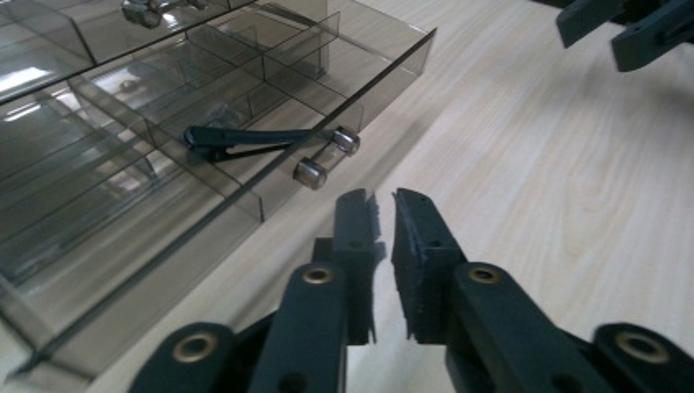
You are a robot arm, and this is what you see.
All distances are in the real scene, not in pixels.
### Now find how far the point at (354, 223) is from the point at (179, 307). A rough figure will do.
It comes to 4 inches.

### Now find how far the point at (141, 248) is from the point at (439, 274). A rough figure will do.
It comes to 6 inches.

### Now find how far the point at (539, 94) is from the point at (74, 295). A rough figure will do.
It comes to 13 inches.

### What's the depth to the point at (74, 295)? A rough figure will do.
Depth: 6 inches.

